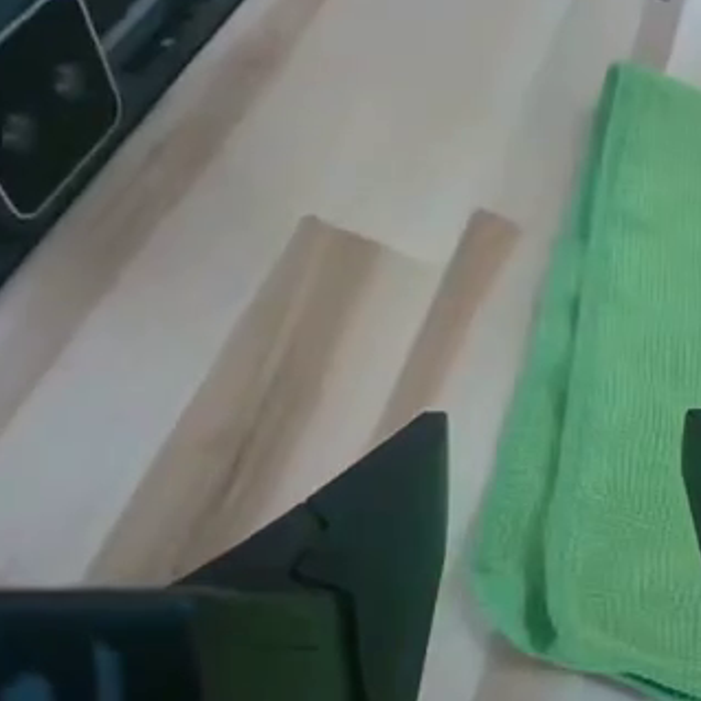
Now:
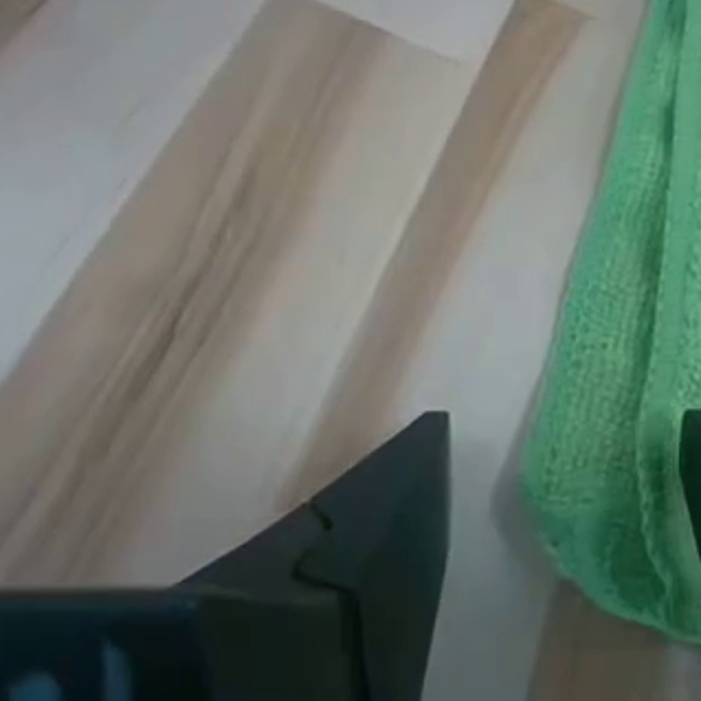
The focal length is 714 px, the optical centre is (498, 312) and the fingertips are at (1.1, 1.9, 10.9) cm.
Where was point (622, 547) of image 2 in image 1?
[534, 611]
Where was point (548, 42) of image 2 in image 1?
[494, 249]
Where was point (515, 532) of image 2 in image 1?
[463, 602]
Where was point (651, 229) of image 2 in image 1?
[561, 388]
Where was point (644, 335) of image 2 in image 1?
[553, 464]
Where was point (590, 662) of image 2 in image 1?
[512, 691]
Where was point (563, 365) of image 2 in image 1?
[499, 486]
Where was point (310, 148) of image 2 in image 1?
[328, 333]
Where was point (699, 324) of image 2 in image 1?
[591, 456]
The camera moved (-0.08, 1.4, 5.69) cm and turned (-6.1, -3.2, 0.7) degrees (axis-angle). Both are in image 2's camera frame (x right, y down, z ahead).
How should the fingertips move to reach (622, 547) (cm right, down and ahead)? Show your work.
Match in image 1: (534, 611)
Lens distortion: small
Corrected for the turn = (534, 611) rotated by (6.1, 3.2, -0.7) degrees = (575, 526)
Parallax in x = 575 - 622 = -47 px
Pixels from centre = 575 - 498 = 77 px
Depth = (focal length * move right - pixels from centre * move ahead) / parallax = (714 * (-0.08) - 77 * 5.69) / (-47) = (-57.12 - 438.13) / (-47) = -495.25 / (-47) = 10.5 cm
Right of the camera = (x - centre x) * depth / focal length = (622 - 498) * 10.5 / 714 = 1.8 cm
Down from the camera = (y - centre y) * depth / focal length = (547 - 312) * 10.5 / 714 = 3.5 cm
Offset = (right, down, depth) - fingertips = (1.8, 3.5, 10.5) - (1.1, 1.9, 10.9) = (0.7, 1.6, -0.4) cm
Would the fingertips close on that exact spot? maybe
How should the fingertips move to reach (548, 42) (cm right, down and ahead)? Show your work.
Match in image 1: (494, 249)
Lens distortion: small
Corrected for the turn = (494, 249) rotated by (6.1, 3.2, -0.7) degrees = (533, 171)
Parallax in y = 171 - 42 = 129 px
Pixels from centre = 171 - 312 = -141 px
Depth = (focal length * move down - pixels from centre * move ahead) / parallax = (714 * 1.4 - (-141) * 5.69) / 129 = (999.6 - (-802.29)) / 129 = 1801.89 / 129 = 14.0 cm
Right of the camera = (x - centre x) * depth / focal length = (548 - 498) * 14.0 / 714 = 1.0 cm
Down from the camera = (y - centre y) * depth / focal length = (42 - 312) * 14.0 / 714 = -5.3 cm
Offset = (right, down, depth) - fingertips = (1.0, -5.3, 14.0) - (1.1, 1.9, 10.9) = (-0.1, -7.2, 3.1) cm
Would the fingertips close on that exact spot? no
